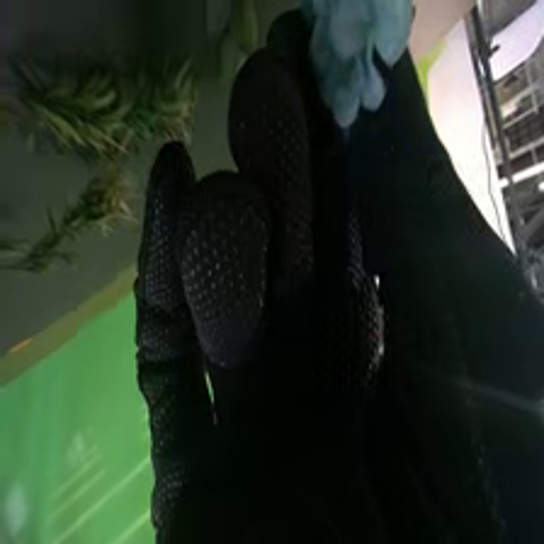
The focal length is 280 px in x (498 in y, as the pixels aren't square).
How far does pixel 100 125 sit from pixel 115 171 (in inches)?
1.36

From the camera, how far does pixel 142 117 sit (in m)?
0.101

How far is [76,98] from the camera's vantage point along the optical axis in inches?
3.42

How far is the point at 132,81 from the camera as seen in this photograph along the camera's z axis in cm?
9.8

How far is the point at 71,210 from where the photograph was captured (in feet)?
0.366

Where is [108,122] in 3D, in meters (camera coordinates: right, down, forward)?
(-0.057, -0.028, 0.093)

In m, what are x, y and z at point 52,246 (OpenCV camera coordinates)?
(-0.083, -0.005, 0.102)

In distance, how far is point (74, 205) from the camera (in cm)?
12.3

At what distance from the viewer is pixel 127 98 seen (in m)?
0.096

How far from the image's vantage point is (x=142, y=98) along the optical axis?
3.91 inches

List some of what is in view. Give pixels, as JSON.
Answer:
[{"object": "blue flower", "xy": [353, 54]}]

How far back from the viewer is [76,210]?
11.0 centimetres
